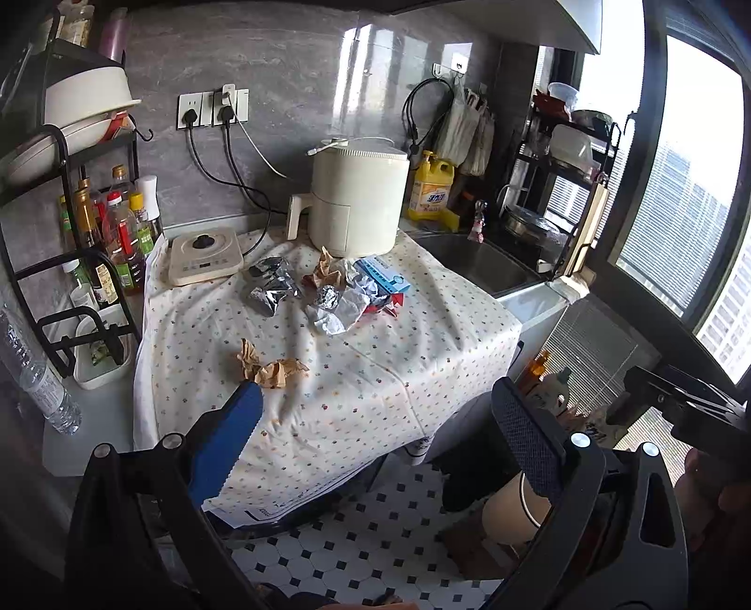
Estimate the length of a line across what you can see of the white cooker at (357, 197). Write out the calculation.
Actual size ≈ 21.4 cm
Opposite edges: (310, 190), (402, 204)
Size in the image = √((402 − 310)² + (204 − 190)²) = 93 px
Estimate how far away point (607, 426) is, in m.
0.74
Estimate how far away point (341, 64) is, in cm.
57.6
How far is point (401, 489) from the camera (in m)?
1.07
